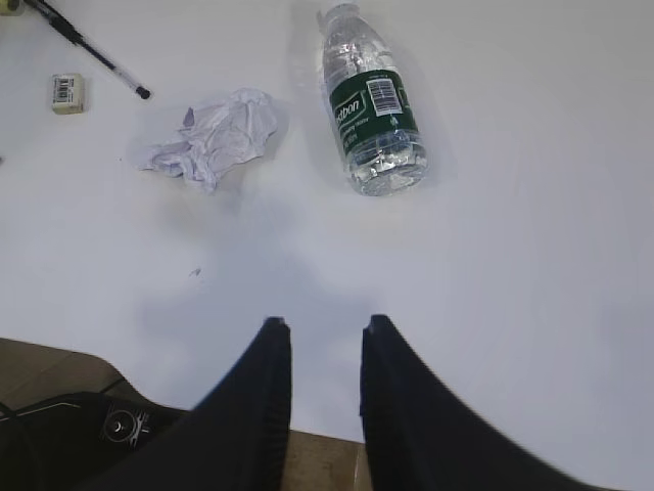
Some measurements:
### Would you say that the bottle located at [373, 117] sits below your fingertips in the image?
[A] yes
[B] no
B

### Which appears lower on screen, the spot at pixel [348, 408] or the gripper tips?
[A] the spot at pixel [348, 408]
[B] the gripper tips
A

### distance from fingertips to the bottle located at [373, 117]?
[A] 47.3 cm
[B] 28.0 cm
B

